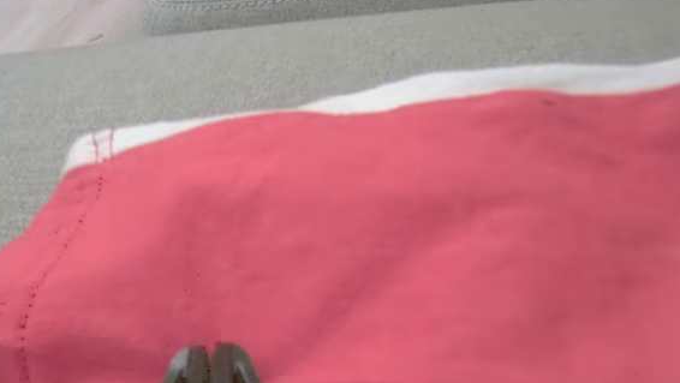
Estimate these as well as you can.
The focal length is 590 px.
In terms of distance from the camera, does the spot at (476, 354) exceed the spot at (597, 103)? No
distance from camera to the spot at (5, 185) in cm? 18.5
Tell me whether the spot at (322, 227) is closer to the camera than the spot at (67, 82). Yes
